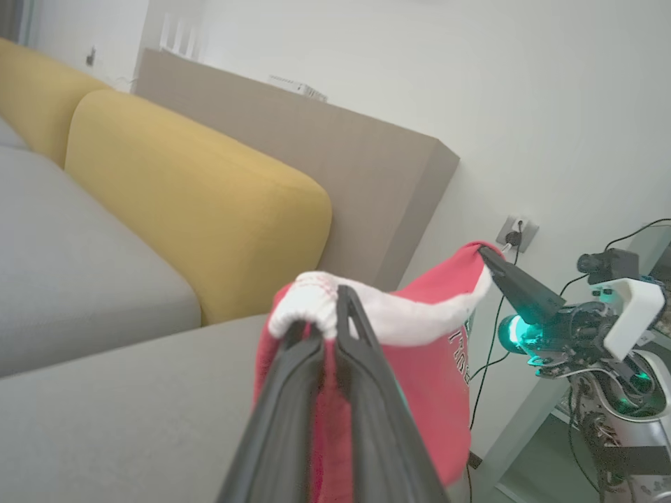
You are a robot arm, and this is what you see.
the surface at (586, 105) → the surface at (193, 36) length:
174 centimeters.
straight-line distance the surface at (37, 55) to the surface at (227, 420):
237 centimeters.
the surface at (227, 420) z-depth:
44 centimeters.
